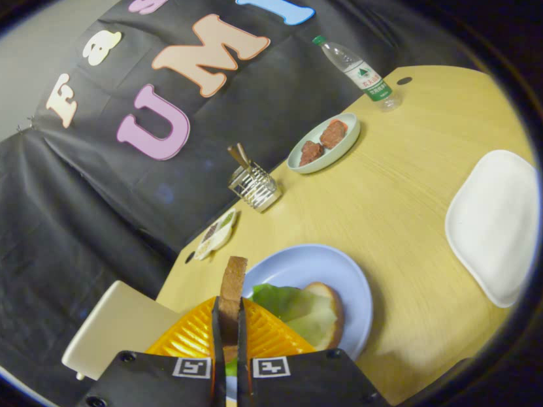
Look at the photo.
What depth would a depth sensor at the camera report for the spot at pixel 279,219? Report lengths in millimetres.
approximately 403 mm

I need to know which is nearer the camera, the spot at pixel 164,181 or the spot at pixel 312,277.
the spot at pixel 312,277

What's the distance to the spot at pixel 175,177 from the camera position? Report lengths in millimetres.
approximately 857 mm

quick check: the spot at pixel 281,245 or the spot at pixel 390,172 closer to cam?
the spot at pixel 390,172

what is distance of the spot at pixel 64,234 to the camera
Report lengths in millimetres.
approximately 606 mm

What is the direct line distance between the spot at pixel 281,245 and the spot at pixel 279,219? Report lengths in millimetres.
approximately 86 mm

